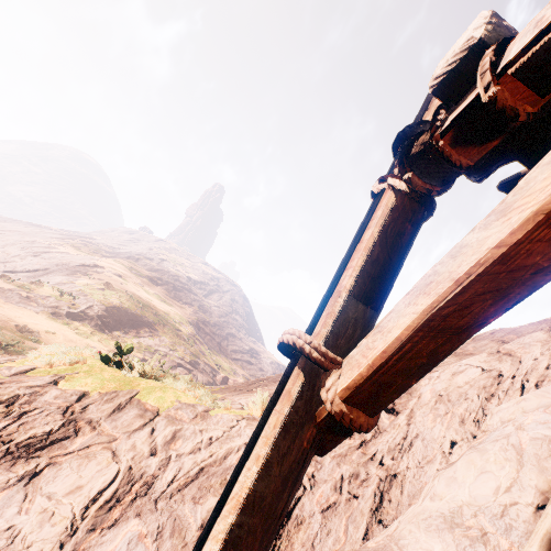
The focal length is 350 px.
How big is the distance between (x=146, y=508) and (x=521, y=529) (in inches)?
121

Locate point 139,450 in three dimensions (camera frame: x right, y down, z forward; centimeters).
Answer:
(-142, 186, 372)

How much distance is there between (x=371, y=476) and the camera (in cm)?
376

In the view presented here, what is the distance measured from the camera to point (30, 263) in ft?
160

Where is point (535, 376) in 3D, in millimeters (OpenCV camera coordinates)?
(3134, 1220, 3892)

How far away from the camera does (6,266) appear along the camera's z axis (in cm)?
4786

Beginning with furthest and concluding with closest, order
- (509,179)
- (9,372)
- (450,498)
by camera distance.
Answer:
(9,372)
(450,498)
(509,179)

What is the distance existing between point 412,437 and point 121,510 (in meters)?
3.22

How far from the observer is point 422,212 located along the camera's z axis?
5.41 ft

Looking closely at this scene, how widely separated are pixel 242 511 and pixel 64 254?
60462mm

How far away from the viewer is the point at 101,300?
35.7 m

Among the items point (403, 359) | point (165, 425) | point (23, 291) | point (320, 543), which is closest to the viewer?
point (403, 359)

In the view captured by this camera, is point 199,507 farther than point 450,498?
Yes

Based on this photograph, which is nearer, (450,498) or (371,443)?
(450,498)

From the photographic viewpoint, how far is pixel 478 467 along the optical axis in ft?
8.01

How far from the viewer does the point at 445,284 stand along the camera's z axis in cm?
103

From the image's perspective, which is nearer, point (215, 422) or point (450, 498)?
point (450, 498)

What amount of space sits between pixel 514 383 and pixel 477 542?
8.86 feet

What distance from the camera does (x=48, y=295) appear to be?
3172 centimetres

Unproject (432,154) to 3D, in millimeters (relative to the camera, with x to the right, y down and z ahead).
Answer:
(662, -500, 1459)

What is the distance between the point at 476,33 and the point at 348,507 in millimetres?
3978

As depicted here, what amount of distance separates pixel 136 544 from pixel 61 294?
3481 centimetres

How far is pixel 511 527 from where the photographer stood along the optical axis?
1.96m
